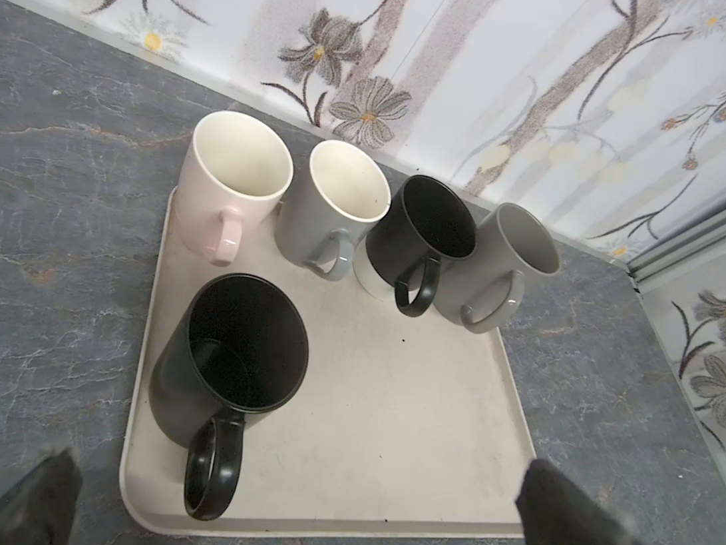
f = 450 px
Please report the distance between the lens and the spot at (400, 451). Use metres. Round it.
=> Approximately 0.40 m.
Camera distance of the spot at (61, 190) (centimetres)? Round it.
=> Approximately 32 cm.
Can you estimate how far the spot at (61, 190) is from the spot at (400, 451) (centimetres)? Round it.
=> Estimated: 34 cm.
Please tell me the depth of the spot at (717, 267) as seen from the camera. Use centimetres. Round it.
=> Depth: 79 cm.
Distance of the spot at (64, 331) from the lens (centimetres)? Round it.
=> 29 cm.
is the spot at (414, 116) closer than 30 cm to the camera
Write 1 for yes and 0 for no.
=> 0
